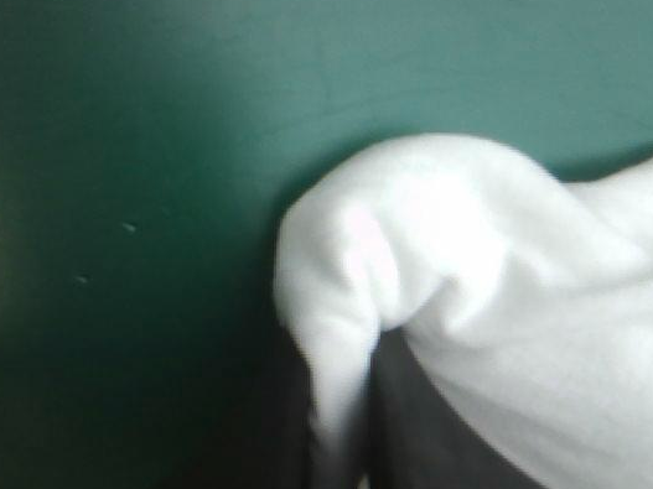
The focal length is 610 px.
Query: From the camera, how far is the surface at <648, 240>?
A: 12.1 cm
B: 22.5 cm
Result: A: 12.1 cm
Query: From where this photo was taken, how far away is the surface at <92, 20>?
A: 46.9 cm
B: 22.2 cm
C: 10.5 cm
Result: C: 10.5 cm
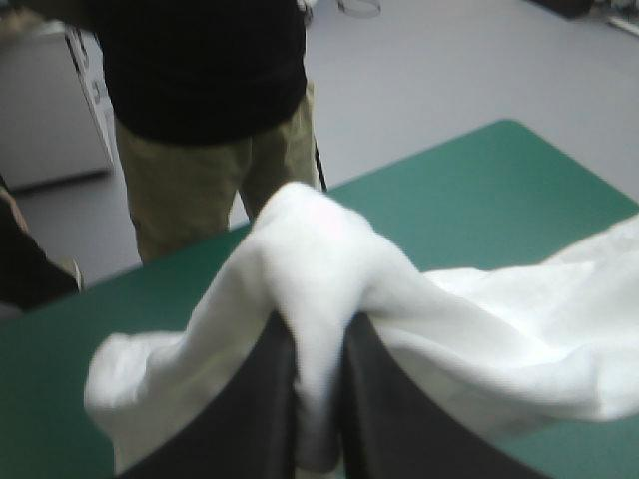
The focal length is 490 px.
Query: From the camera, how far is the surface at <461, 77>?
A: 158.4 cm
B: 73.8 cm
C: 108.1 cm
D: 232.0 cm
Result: D: 232.0 cm
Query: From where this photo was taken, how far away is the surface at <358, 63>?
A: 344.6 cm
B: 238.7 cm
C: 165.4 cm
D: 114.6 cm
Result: B: 238.7 cm
